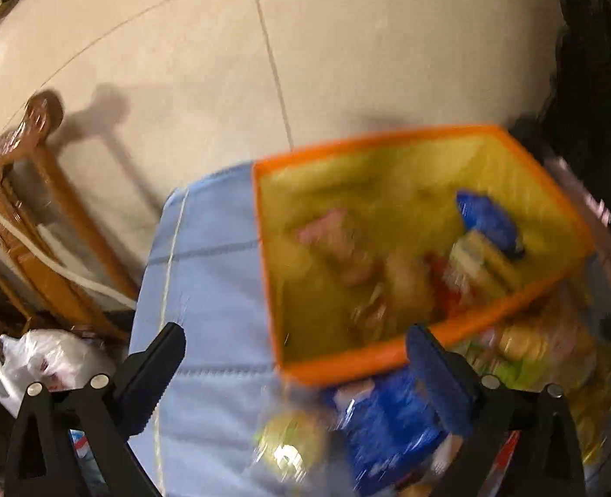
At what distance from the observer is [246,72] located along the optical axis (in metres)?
0.301

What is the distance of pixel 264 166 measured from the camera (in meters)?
0.268

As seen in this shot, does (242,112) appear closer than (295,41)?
No

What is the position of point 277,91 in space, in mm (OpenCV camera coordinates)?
(-37, -221, 331)

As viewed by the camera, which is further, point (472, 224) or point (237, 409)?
point (472, 224)

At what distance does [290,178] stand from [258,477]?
317mm

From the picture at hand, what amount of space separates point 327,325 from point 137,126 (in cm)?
40.4

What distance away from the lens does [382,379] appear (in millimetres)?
200

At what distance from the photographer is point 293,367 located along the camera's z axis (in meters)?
0.147

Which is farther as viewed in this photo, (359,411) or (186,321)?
(186,321)

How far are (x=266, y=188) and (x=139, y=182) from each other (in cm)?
31.8

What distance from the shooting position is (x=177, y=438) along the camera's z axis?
213mm

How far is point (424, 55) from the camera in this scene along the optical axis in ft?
0.926

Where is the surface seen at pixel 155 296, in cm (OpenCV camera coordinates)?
(-20.7, 6.6, 32.5)

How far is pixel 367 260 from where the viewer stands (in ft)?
0.940

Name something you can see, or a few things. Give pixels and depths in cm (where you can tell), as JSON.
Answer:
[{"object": "blue pack", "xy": [488, 220], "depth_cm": 27.4}, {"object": "light blue quilted cover", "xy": [211, 294], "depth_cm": 31.5}, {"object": "blue bag", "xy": [385, 426], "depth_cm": 17.1}, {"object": "yellowish pack", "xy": [290, 439], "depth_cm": 17.6}, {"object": "dark mass", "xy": [600, 94]}, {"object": "white plastic bag", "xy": [45, 365]}]

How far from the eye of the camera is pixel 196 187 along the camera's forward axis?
1.426 feet

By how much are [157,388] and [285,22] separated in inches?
14.79
